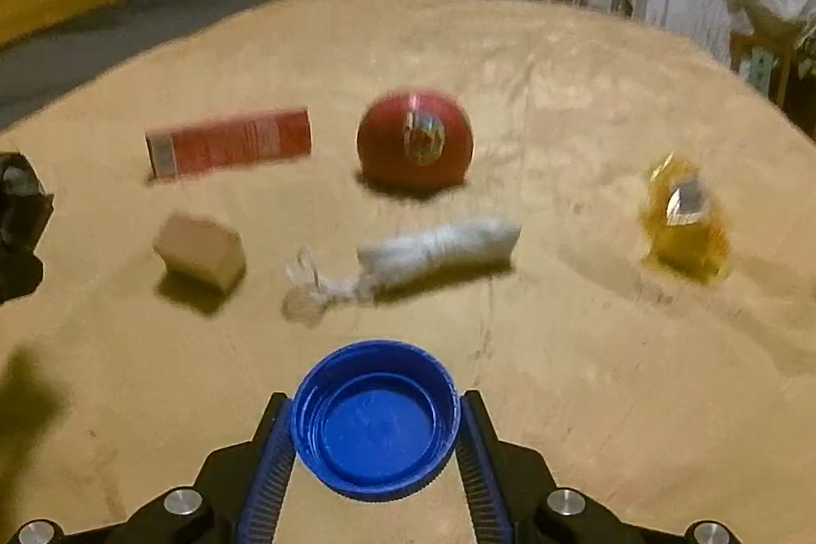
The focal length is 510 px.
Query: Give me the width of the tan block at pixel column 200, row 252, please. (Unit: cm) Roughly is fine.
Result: 4 centimeters
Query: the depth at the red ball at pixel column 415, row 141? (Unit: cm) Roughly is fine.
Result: 31 centimeters
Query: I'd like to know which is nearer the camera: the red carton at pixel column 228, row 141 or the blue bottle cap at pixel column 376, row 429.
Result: the blue bottle cap
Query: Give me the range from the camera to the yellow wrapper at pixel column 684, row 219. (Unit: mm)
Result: 254 millimeters
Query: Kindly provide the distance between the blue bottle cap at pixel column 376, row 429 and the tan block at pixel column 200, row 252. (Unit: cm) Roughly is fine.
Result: 18 centimeters
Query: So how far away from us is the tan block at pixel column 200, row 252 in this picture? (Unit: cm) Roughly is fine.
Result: 26 centimeters
